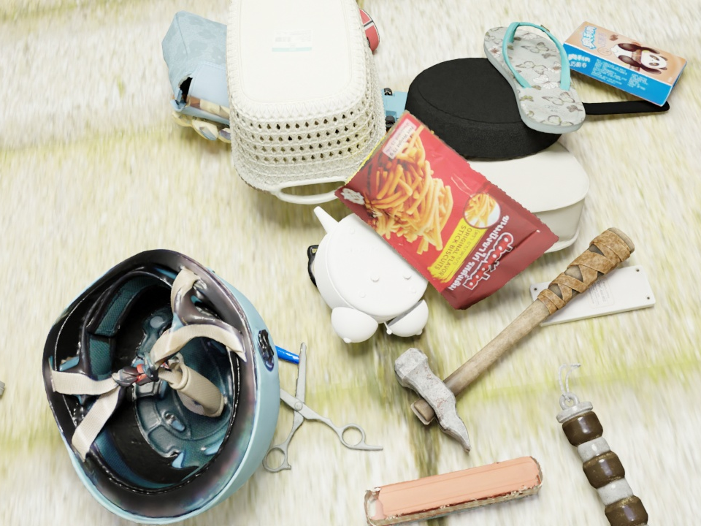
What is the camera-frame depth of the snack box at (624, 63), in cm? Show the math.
Opposite edges: (565, 39), (675, 83)
Real span across the line of sight ≈ 15.8 cm
Span in the image = sqrt((675 - 565)^2 + (83 - 39)^2) = 118 px
Focal length ≈ 670 px
Distance from the camera = focal length * real span / span in the image = 670 * 15.8 / 118 = 89.7 cm
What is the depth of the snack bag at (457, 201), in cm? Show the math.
Opposite edges: (375, 147), (513, 277)
Real span across the line of sight ≈ 20.2 cm
Span in the image = sqrt((513 - 375)^2 + (277 - 147)^2) = 190 px
Distance from the camera = focal length * real span / span in the image = 670 * 20.2 / 190 = 71.2 cm
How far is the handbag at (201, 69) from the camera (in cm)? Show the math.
Opposite edges: (193, 14), (199, 134)
Real span across the line of sight ≈ 16.1 cm
Span in the image = sqrt((199 - 193)^2 + (134 - 14)^2) = 120 px
Distance from the camera = focal length * real span / span in the image = 670 * 16.1 / 120 = 89.9 cm
